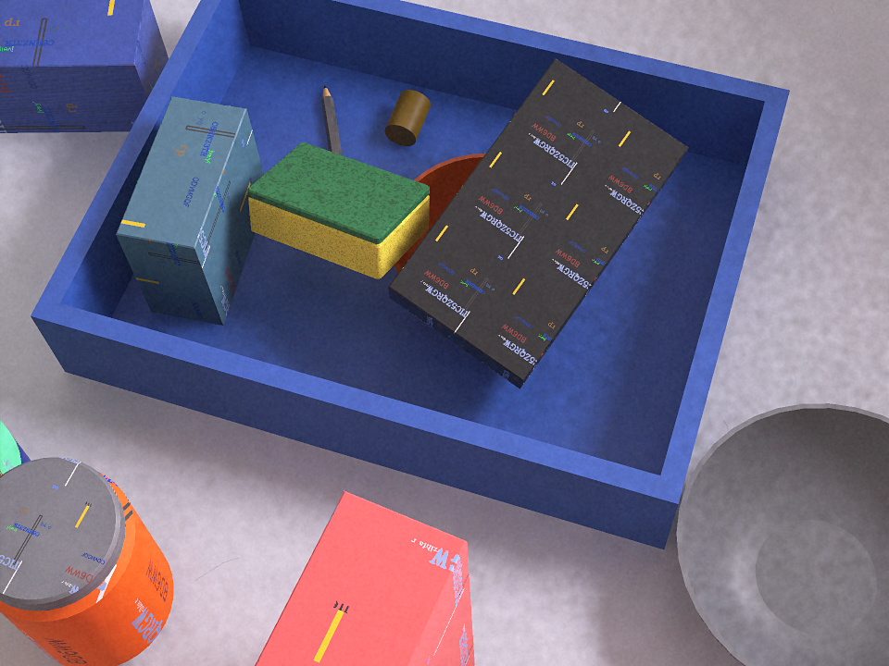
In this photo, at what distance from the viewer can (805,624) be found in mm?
795

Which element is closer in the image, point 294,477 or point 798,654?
point 798,654

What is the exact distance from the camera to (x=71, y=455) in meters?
0.868

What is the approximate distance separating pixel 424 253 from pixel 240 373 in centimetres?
13.0

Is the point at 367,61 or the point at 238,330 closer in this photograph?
the point at 238,330

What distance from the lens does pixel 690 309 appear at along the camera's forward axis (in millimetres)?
898

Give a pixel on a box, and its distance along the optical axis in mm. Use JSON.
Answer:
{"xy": [193, 211], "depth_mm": 833}

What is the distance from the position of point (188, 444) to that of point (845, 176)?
0.479 metres

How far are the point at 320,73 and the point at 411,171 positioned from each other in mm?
111

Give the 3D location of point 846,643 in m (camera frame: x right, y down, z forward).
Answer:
(0.231, 0.178, 0.788)

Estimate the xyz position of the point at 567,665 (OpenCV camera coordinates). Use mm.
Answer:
(71, 192, 793)

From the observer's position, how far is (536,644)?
80.0cm

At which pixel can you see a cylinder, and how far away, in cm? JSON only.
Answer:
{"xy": [407, 117], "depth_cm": 95.2}

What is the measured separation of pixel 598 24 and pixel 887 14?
213 mm

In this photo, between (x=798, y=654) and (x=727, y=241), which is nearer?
(x=798, y=654)

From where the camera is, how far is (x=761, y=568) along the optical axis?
812mm

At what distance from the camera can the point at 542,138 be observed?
837mm

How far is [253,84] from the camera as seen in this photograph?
3.281ft

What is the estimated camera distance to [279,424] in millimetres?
852
